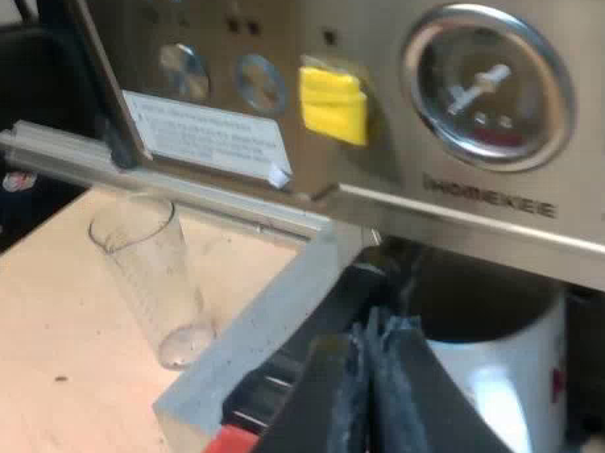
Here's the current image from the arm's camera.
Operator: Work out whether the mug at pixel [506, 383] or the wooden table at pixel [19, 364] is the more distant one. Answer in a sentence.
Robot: Of the mug at pixel [506, 383] and the wooden table at pixel [19, 364], the more remote from the camera is the wooden table.
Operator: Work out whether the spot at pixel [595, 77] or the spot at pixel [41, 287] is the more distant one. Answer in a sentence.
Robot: Of the spot at pixel [595, 77] and the spot at pixel [41, 287], the more remote from the camera is the spot at pixel [41, 287].
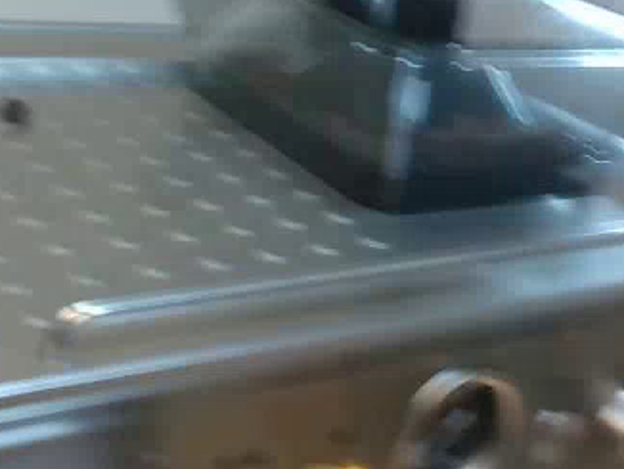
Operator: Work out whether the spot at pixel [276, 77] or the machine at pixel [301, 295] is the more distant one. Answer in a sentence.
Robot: Of the spot at pixel [276, 77] and the machine at pixel [301, 295], the more remote from the camera is the spot at pixel [276, 77].
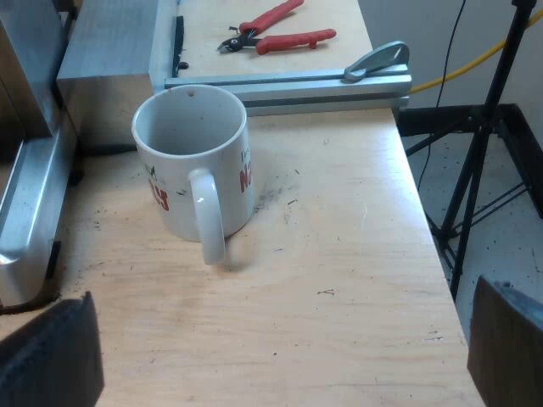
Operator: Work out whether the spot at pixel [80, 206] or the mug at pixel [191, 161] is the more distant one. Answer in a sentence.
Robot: Of the spot at pixel [80, 206] and the mug at pixel [191, 161], the more remote from the camera is the spot at pixel [80, 206].
